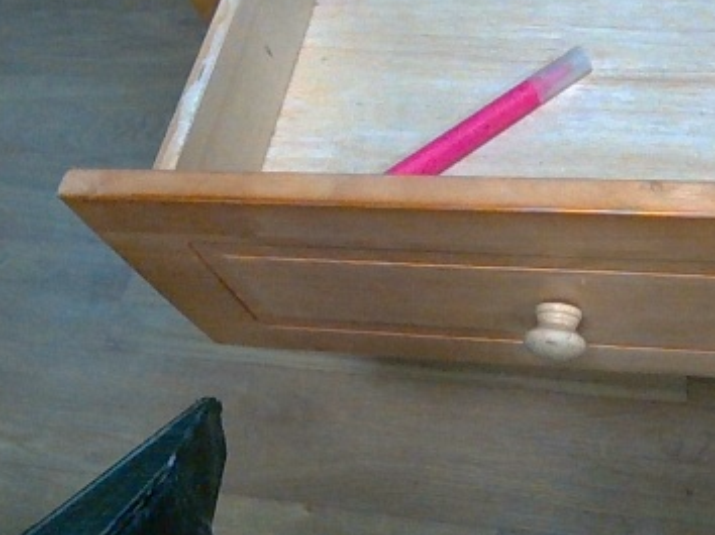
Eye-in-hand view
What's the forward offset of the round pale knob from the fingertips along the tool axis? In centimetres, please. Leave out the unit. 17.0
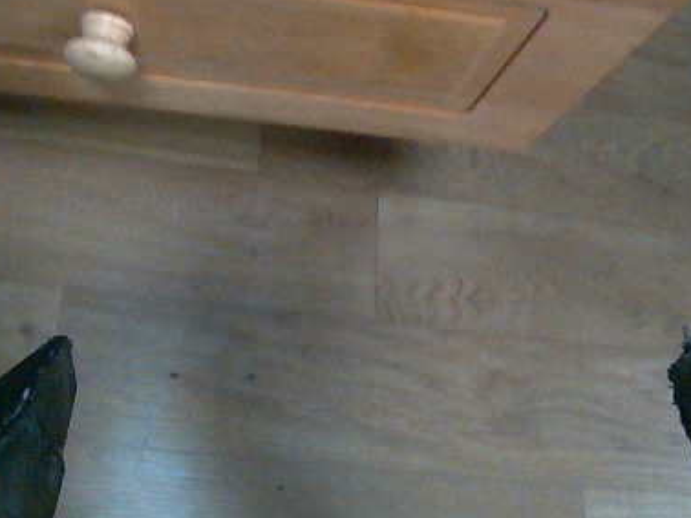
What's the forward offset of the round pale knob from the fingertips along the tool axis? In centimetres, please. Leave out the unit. 15.9
